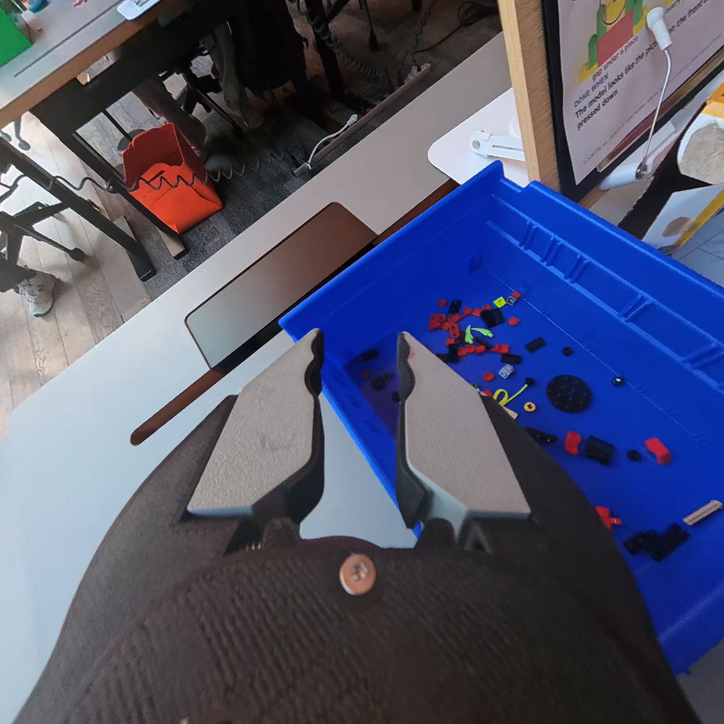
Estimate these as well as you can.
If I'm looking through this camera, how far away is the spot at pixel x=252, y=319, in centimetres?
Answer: 36.6 cm
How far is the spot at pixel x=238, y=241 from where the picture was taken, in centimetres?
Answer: 42.1 cm
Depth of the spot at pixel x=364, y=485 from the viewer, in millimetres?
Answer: 270 mm
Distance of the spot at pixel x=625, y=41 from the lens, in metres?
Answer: 0.201 m
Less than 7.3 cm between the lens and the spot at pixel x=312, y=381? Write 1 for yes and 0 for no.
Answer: 0
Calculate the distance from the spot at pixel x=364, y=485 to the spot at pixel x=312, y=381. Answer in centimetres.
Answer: 19.7 cm
